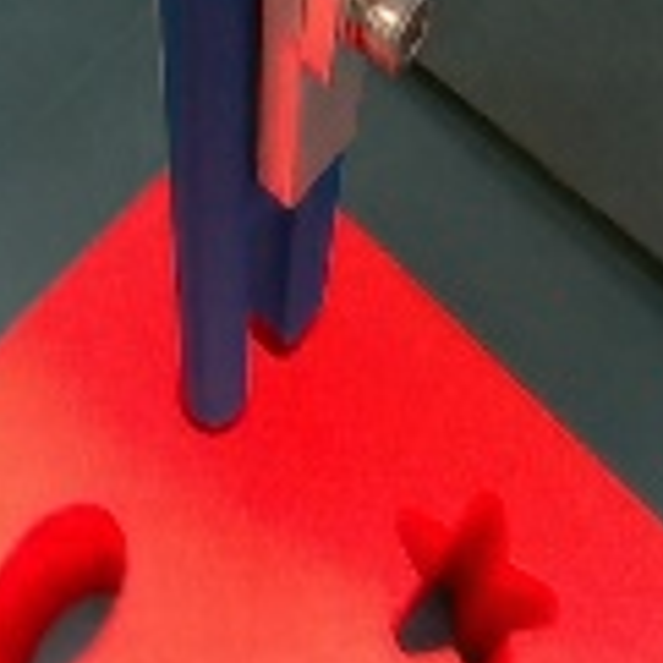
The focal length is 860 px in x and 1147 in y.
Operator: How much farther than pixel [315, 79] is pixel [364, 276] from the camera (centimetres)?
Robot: approximately 10.8 cm
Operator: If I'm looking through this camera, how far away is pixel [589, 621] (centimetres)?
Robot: approximately 20.3 cm
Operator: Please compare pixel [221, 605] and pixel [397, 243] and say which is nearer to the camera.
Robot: pixel [221, 605]
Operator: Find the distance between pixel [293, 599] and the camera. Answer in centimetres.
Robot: approximately 19.6 cm
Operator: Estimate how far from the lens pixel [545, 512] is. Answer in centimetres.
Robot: approximately 21.2 cm
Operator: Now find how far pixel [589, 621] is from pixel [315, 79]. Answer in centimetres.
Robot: approximately 12.4 cm
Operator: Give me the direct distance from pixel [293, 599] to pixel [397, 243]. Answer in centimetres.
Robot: approximately 12.8 cm
